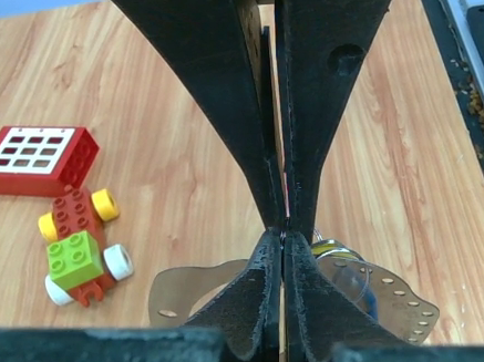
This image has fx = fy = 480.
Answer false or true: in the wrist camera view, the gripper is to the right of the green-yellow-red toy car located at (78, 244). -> True
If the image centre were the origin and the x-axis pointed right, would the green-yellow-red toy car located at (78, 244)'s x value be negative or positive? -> Negative
